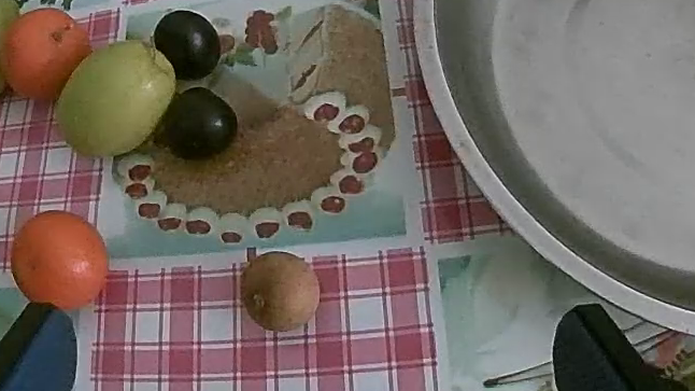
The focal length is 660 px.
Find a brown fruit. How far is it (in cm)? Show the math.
Position in the image: (280, 288)
Endpoints: (279, 252), (279, 330)
Size in the image = 330 - 252 = 78 px
Real size ~ 2.5 cm
Distance from the camera = focal length * real size / size in the image = 660 * 2.5 / 78 = 21.2 cm
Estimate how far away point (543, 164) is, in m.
0.23
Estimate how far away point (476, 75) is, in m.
0.24
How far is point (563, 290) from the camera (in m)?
0.21
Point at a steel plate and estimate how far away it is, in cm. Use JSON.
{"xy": [686, 79], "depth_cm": 24.1}
